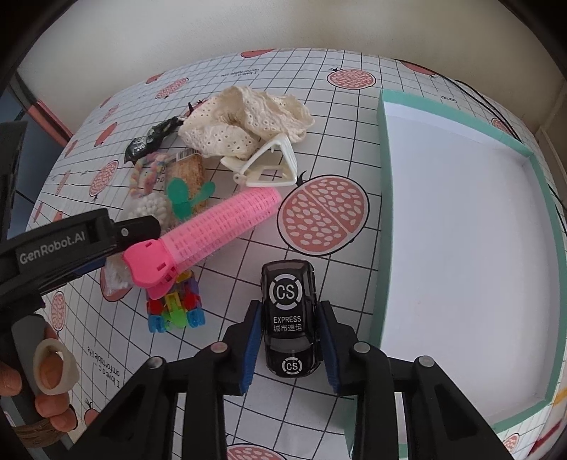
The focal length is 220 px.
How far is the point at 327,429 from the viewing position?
4.23 inches

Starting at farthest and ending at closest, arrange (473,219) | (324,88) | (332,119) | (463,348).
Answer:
(324,88) → (332,119) → (473,219) → (463,348)

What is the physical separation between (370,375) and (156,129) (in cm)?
28.5

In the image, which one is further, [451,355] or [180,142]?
[180,142]

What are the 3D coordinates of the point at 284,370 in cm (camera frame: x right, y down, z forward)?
(-0.2, 6.6, 10.7)

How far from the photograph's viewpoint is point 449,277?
12.5 centimetres

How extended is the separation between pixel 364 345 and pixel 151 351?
16.2cm

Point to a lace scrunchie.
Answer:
(245,124)

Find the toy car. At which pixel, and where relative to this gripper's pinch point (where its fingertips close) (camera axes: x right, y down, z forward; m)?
[289,318], offset (0.000, -0.001, -0.021)

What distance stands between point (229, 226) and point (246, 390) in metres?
0.089

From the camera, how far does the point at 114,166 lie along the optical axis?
0.754 feet

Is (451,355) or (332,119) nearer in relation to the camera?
(451,355)

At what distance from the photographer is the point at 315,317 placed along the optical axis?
11.3cm

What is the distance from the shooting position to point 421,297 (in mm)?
125

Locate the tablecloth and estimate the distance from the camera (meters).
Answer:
(354, 142), 0.175 meters

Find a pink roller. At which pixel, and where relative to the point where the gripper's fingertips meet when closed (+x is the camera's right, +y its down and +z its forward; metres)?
(213, 230), offset (-0.044, -0.048, -0.010)

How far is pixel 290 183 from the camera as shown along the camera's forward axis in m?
0.148

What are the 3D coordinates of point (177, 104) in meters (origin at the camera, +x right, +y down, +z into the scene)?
(-0.173, -0.229, 0.252)

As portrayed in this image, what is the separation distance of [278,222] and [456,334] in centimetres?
15.7

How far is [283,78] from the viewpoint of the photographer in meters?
0.229

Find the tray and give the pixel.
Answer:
[385, 219]

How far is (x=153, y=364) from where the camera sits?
62 millimetres

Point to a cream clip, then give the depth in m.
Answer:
(269, 166), 0.162 m
